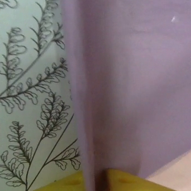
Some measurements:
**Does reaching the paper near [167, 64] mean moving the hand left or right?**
I'm going with right.

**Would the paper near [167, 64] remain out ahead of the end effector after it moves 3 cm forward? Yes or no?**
No.

